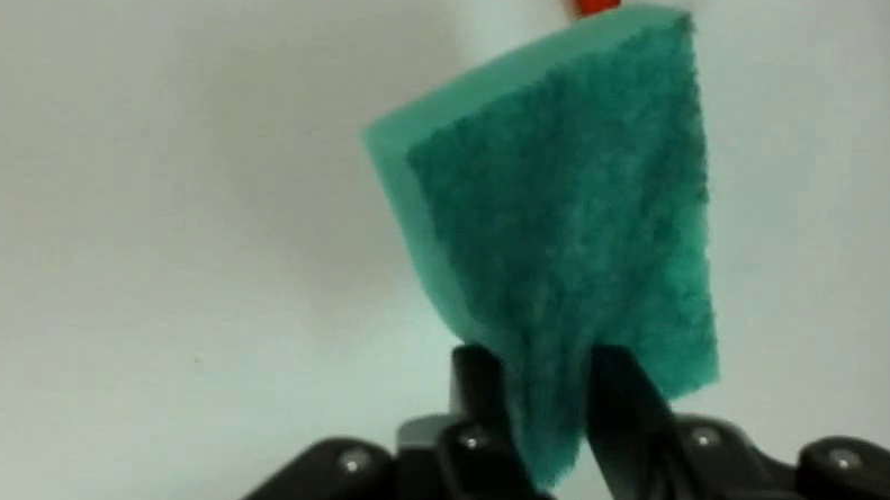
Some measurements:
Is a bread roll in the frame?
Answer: no
